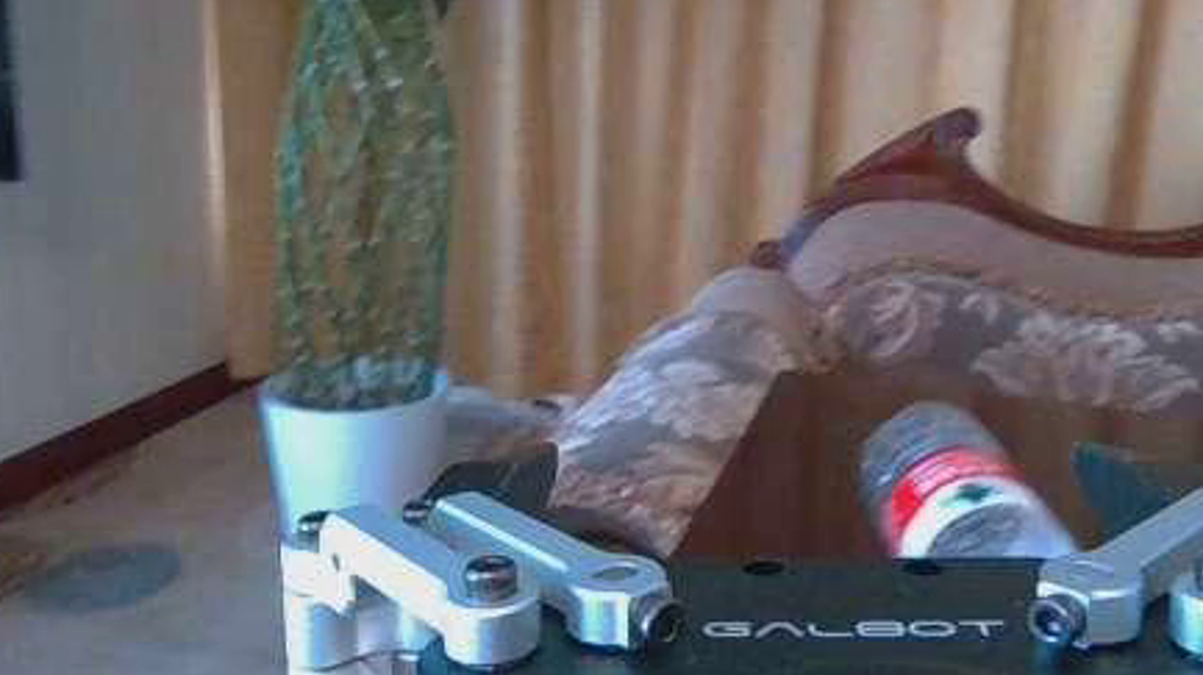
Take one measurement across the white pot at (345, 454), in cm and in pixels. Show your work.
Actual span ≈ 29.1 cm
Edges: (269, 457), (441, 451)
Apparent span = √((441 - 269)² + (457 - 451)²) = 172 px
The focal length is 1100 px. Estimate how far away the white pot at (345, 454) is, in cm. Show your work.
Depth = focal length × actual span / apparent span = 1100 × 29.1 / 172 = 186.1 cm
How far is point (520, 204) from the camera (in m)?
2.557
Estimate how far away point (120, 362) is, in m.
2.445
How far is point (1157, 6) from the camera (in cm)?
227.5
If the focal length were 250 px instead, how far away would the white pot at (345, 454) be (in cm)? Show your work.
Depth = focal length × actual span / apparent span = 250 × 29.1 / 172 = 42.3 cm
